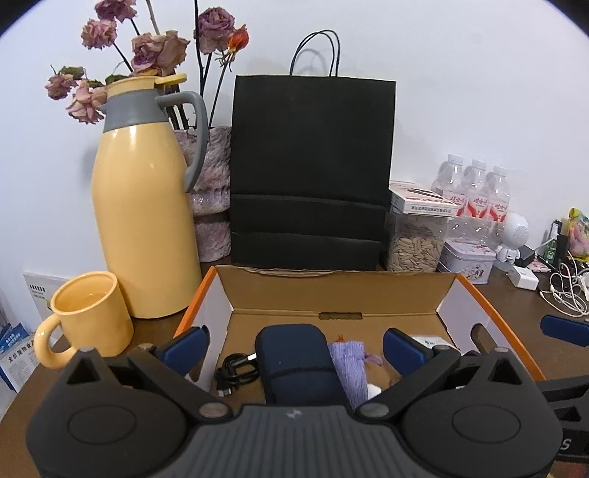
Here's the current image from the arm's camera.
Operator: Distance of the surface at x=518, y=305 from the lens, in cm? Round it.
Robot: around 38 centimetres
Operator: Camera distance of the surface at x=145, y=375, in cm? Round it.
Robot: around 7 centimetres
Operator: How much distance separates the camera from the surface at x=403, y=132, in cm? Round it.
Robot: around 46 centimetres
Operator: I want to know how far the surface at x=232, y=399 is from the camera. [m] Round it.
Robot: around 0.23 metres
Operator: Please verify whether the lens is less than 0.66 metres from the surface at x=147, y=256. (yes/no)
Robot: yes
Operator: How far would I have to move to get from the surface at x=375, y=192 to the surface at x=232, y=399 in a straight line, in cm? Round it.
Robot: around 35 centimetres
